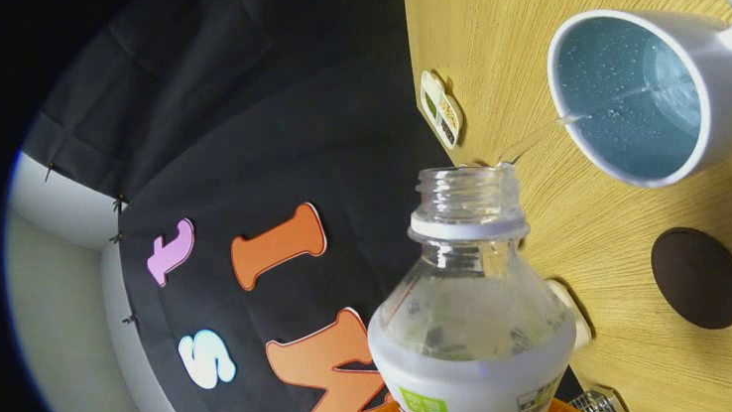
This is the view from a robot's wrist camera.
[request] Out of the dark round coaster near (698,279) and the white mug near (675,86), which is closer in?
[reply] white mug
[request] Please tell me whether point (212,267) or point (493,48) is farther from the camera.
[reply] point (212,267)
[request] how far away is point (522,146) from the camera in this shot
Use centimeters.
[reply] 39.5
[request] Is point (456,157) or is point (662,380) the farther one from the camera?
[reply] point (456,157)
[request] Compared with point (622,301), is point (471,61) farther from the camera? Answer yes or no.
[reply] yes
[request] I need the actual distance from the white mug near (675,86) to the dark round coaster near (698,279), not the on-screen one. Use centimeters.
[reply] 19.5
